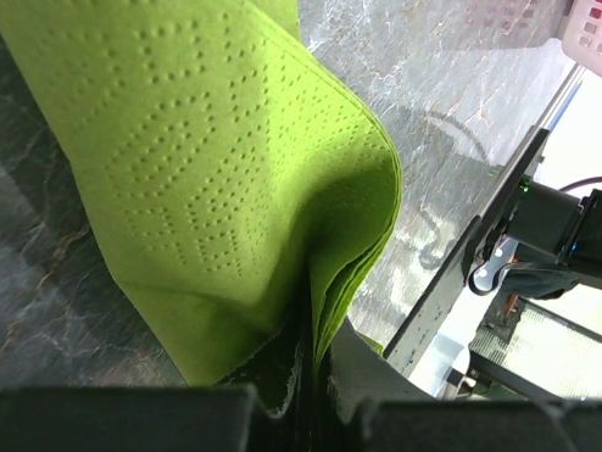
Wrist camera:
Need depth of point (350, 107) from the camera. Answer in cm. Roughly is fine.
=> Roughly 9 cm from the viewpoint.
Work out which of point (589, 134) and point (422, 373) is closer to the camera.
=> point (422, 373)
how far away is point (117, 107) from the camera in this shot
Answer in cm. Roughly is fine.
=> Depth: 7 cm.
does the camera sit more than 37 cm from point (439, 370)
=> yep
